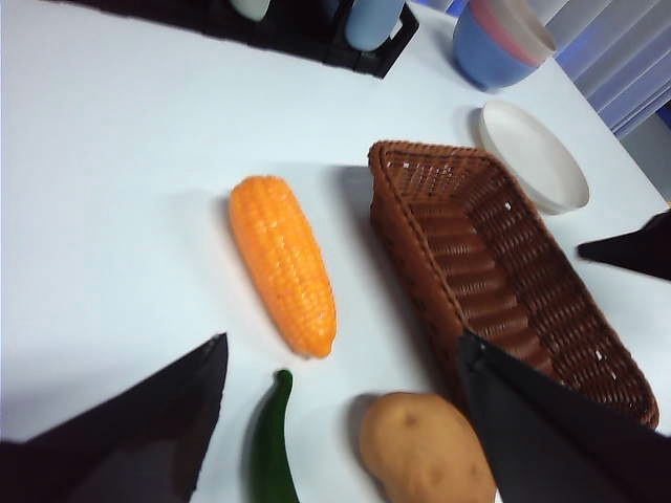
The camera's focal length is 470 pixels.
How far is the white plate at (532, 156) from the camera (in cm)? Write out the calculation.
Actual span ≈ 19.9 cm
Edges: (485, 104), (580, 208)
Span in pixels = √((580 − 485)² + (208 − 104)²) = 141 px
Depth = focal length × actual span ÷ span in pixels = 470 × 19.9 ÷ 141 = 66.3 cm
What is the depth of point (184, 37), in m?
0.469
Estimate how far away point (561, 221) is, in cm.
65.8
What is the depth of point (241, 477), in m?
0.275
